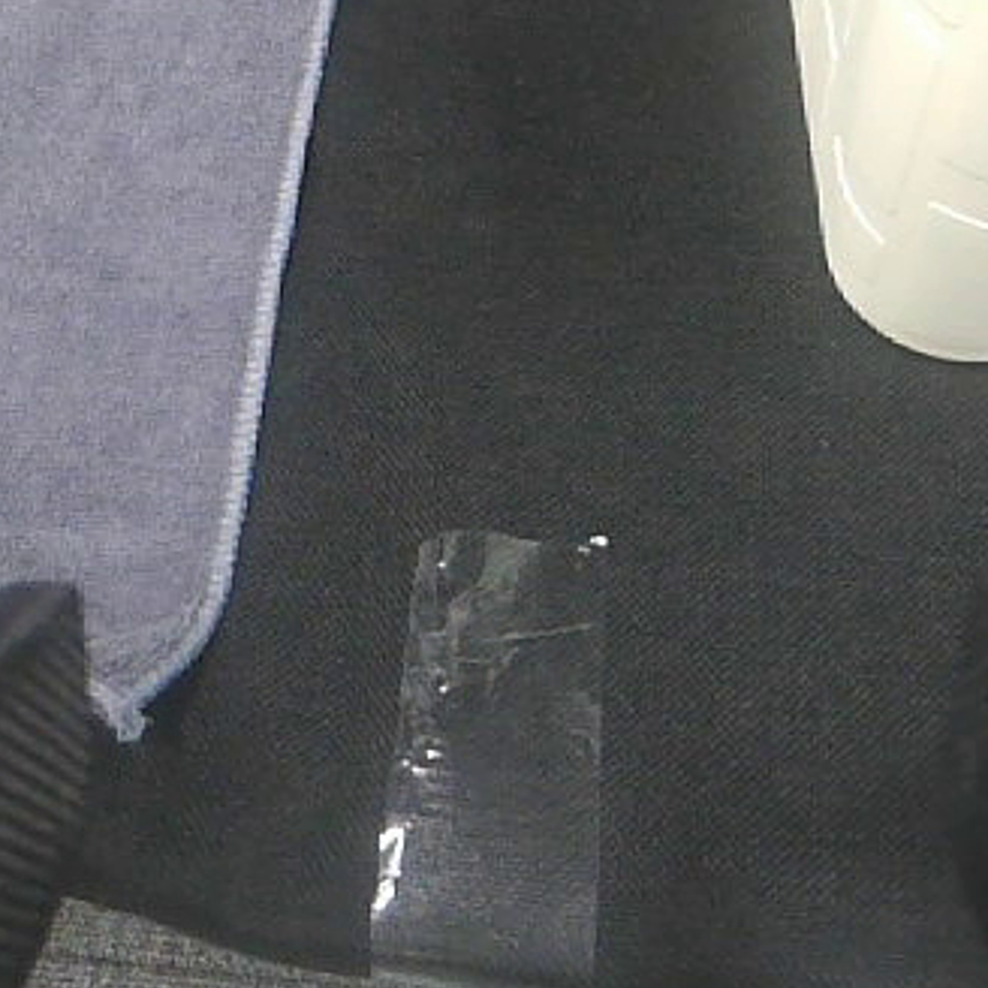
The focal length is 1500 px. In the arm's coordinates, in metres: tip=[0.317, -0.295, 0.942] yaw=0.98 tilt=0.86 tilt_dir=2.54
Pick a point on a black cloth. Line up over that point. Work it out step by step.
Black cloth: at (567, 320)
Going straight down, the gripper lands at: (475, 946)
Offset right in the picture ≈ 0.022 m
Offset up in the picture ≈ 0.145 m
Picture right, in the arm's axes = (cos(yaw), sin(yaw)) = (cos(0.98), sin(0.98)) = (0.557, 0.830)
Picture up, in the arm's axes = (-sin(yaw), cos(yaw)) = (-0.830, 0.557)
Move = offset right * picture right + offset up * picture up = 0.022 * (0.557, 0.830) + 0.145 * (-0.830, 0.557) = (-0.108, 0.099) m
Goal = tip + move = (0.317, -0.295) + (-0.108, 0.099) = (0.209, -0.196) m
Distance to move = sqrt((-0.108)^2 + 0.099^2) = 0.147 m
Lined up before the move (within 0.02 m)? 0.147 >= 0.02, so no
